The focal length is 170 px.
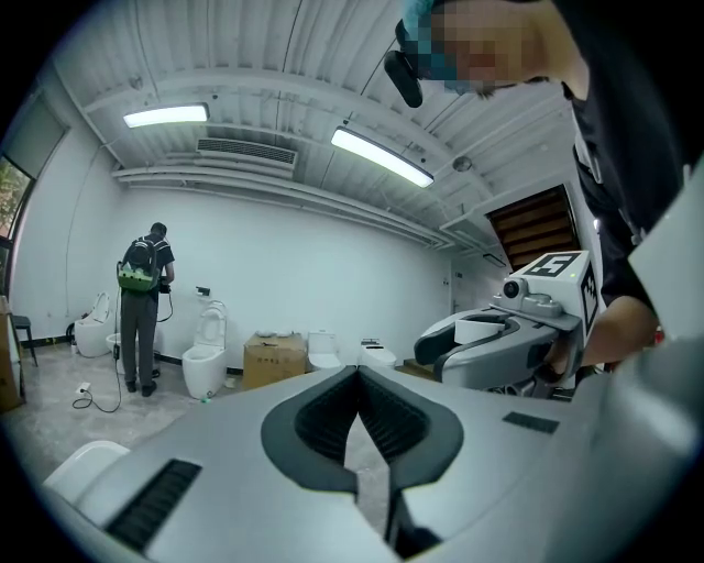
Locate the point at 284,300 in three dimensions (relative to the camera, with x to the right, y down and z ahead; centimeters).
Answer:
(-97.1, 27.2, 222.8)

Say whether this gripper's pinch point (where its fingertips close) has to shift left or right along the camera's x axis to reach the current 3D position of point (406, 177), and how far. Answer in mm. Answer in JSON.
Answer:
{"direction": "right", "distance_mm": 604}

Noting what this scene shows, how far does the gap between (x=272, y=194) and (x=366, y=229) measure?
66.30 inches

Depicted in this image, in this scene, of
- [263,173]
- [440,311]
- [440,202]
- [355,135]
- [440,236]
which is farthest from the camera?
[440,311]

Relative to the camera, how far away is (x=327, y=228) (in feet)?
8.509

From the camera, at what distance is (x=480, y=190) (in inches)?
69.82

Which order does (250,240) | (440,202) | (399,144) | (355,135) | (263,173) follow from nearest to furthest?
(355,135) < (399,144) < (263,173) < (250,240) < (440,202)

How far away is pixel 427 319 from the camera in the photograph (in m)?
3.173

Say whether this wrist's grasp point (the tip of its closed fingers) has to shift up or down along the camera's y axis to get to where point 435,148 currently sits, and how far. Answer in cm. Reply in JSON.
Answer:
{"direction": "up", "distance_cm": 144.9}

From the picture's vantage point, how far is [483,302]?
4150mm

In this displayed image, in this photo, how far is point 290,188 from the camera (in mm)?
2037

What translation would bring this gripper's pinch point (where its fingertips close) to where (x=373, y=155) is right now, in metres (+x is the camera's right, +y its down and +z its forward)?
(0.197, -1.324, 1.310)

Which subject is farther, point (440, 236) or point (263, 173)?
point (440, 236)

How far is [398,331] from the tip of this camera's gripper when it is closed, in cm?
301.0

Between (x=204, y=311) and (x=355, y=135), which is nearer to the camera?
(x=355, y=135)

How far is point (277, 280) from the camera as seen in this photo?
7.298 ft

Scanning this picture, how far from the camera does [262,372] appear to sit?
4.224 feet

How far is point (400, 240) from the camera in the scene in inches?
123.53

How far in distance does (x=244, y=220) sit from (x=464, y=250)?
4.733 m

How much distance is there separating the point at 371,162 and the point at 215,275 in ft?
8.319

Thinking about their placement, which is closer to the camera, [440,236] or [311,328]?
[311,328]

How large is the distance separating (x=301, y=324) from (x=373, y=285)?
4.327 ft

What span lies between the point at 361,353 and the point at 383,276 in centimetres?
134.6

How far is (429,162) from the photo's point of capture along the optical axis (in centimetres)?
173.2

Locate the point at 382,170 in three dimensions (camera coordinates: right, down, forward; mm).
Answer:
(410, -1561, 2056)

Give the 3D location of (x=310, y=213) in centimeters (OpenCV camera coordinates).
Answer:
(-68.3, -109.6, 251.4)

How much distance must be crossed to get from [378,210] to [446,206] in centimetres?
106.8
